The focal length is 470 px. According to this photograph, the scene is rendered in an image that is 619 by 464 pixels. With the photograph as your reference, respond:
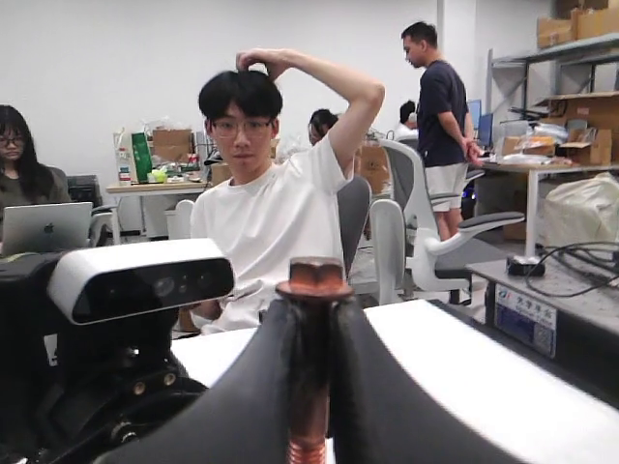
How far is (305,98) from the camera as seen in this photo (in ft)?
12.74

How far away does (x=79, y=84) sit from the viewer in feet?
11.08

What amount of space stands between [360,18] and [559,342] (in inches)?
151.36

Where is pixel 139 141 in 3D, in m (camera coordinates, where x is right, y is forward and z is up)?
(-1.018, 2.735, 0.401)

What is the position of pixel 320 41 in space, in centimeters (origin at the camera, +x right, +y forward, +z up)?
(3.4, 389.6, 139.8)

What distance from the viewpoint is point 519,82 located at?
4783mm

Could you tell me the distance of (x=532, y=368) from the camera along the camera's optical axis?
0.54 meters

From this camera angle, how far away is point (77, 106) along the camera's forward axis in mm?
3394

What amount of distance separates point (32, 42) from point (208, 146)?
136.0 centimetres

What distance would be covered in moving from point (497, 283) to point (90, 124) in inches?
133.98

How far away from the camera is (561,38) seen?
160.33 inches

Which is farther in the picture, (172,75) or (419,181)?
(172,75)

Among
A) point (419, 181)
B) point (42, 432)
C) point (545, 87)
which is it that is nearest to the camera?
point (42, 432)

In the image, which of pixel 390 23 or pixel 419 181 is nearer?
pixel 419 181

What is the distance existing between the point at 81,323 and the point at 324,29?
4.03 m

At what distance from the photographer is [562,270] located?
70.8 centimetres

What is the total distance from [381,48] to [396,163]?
239.5 centimetres

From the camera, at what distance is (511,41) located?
4664mm

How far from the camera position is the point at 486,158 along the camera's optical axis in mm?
3513

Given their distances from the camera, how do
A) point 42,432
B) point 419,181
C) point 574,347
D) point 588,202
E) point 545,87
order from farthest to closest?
point 545,87
point 588,202
point 419,181
point 574,347
point 42,432

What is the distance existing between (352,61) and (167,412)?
13.401ft

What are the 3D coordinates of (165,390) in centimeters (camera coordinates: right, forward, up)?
(-5.8, 18.4, -6.9)

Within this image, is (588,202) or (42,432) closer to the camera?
(42,432)
